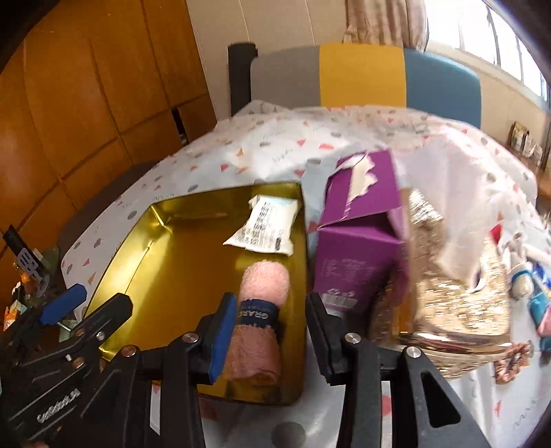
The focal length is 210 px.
Find the purple carton and give the pixel. (358, 241)
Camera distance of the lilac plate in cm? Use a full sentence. I can't see the lilac plate here.
For this image, determine the depth of the rolled pink towel. Give it in cm. Use a full sentence. The camera's distance to the rolled pink towel comes out to 18.2 cm.
At which pixel can you see a gold tin tray, and how far away, in cm? (162, 272), 28.8 cm
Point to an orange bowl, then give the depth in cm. I can't find the orange bowl in this picture.
is the camera less than 10 cm away from pixel (118, 261) No.
